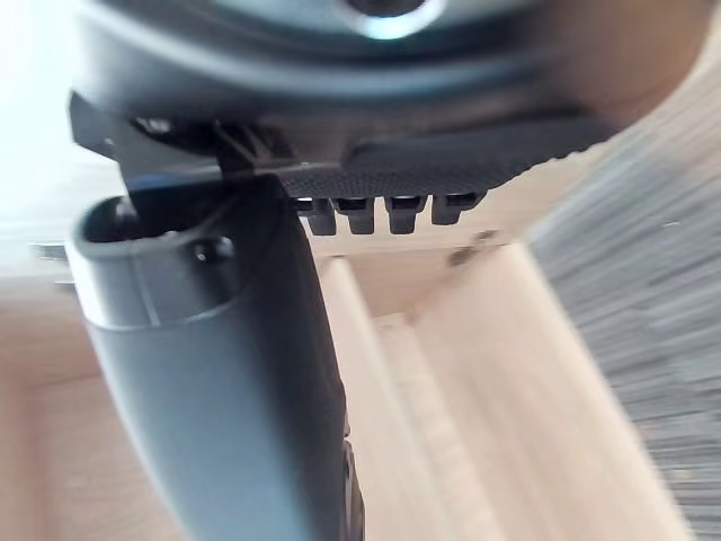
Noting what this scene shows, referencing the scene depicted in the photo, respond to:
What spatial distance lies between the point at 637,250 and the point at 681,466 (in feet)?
1.171

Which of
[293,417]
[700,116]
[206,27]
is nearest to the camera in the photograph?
[206,27]

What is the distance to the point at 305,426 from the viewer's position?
63 mm

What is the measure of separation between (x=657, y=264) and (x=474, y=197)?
634 mm

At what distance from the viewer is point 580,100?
0.160 feet

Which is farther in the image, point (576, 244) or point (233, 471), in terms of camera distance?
point (576, 244)

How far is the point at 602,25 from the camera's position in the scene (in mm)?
41

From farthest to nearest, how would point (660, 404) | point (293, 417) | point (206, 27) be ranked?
1. point (660, 404)
2. point (293, 417)
3. point (206, 27)

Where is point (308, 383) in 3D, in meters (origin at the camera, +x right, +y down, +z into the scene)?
(-0.011, 0.021, 0.064)

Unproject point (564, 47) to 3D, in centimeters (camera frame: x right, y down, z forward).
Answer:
(2.5, -2.8, 4.2)

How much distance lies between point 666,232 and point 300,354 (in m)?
0.688

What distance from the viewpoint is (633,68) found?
46mm

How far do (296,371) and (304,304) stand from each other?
12 mm

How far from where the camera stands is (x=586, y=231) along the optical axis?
0.630 m

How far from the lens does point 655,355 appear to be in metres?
0.563

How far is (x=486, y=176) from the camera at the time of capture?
71 mm

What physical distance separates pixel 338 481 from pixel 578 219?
71.0cm

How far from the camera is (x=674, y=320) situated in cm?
54.0

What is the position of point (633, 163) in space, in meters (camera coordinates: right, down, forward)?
(0.444, -0.186, 0.564)

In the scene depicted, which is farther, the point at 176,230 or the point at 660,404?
the point at 660,404

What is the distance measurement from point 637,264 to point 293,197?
68.3 centimetres

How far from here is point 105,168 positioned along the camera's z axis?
0.698 feet
